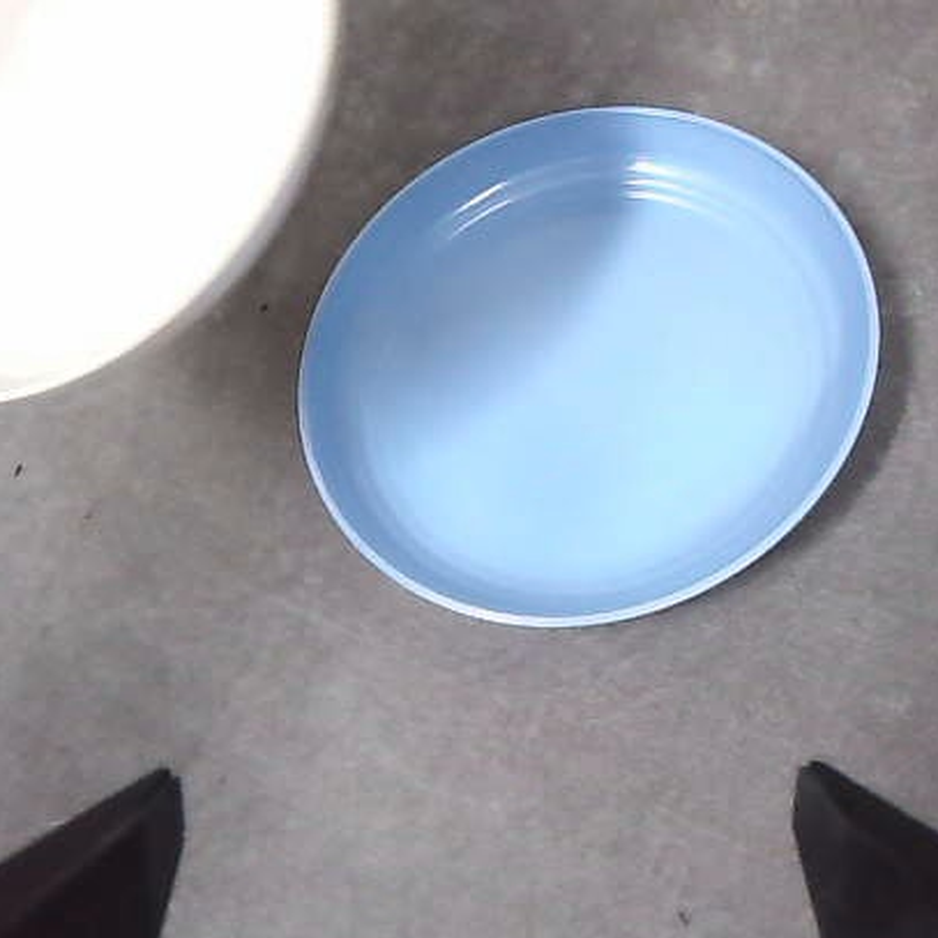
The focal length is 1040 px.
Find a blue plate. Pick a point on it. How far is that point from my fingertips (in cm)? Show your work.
Where the fingertips would meet: at (496, 799), depth ≈ 12.3 cm
Blue plate: at (591, 358), depth ≈ 37.5 cm
Ahead = object depth − fingertip depth = 37.5 − 12.3 = 25.2 cm
Right of the fingertips ≈ 3.6 cm
Down from the fingertips ≈ -9.9 cm
Total distance = √(ahead² + right² + down²) = √(25.2² + 3.6² + (-9.9)²) = 27.3 cm
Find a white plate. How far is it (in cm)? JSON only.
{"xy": [33, 174], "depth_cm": 35.2}
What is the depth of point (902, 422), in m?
0.344
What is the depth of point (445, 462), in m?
0.375
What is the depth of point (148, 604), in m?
0.393
